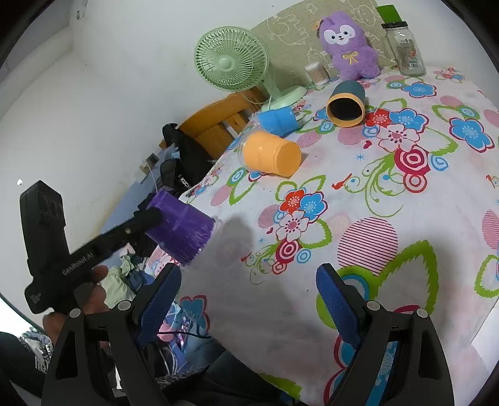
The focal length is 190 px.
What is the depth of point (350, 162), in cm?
21.9
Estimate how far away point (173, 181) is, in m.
1.038
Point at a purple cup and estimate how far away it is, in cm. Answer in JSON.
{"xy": [184, 230], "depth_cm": 18.7}
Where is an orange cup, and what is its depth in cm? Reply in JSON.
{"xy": [265, 152], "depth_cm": 26.4}
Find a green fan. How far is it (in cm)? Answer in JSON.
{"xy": [231, 58], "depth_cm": 38.1}
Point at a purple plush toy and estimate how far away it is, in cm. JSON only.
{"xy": [345, 61], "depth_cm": 33.0}
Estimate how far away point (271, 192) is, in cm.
28.5
